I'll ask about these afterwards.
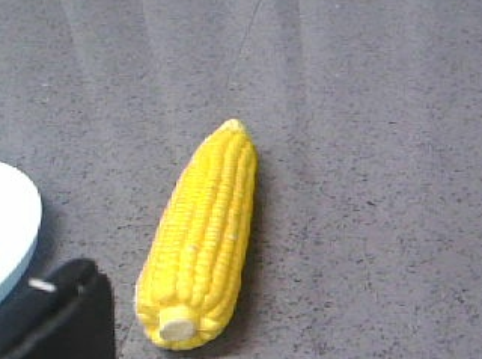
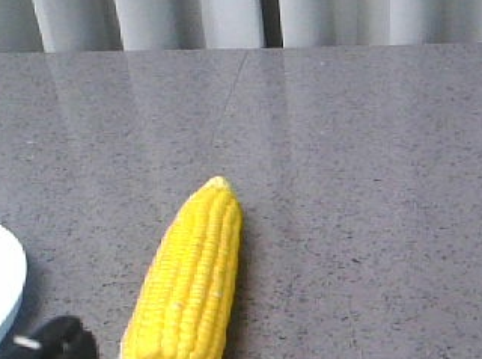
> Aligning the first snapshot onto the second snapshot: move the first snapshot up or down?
down
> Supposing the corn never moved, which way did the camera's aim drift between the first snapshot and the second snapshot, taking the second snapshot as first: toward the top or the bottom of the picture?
the bottom
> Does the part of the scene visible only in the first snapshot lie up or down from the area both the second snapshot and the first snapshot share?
down
